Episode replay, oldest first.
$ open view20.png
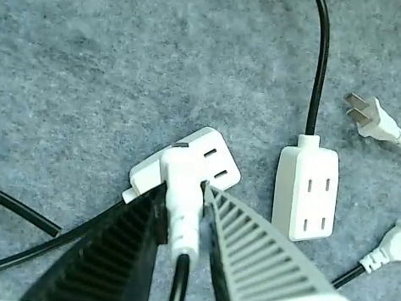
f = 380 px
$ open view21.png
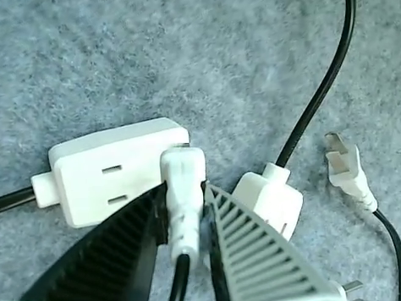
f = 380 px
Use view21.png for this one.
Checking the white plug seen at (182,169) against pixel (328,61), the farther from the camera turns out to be pixel (328,61).
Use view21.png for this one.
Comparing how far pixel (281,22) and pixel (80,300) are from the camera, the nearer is pixel (80,300).
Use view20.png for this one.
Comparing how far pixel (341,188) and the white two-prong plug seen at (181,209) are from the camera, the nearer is the white two-prong plug seen at (181,209).
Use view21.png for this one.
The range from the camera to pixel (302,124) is 191 millimeters.
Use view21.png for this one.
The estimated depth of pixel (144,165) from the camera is 156 millimeters.
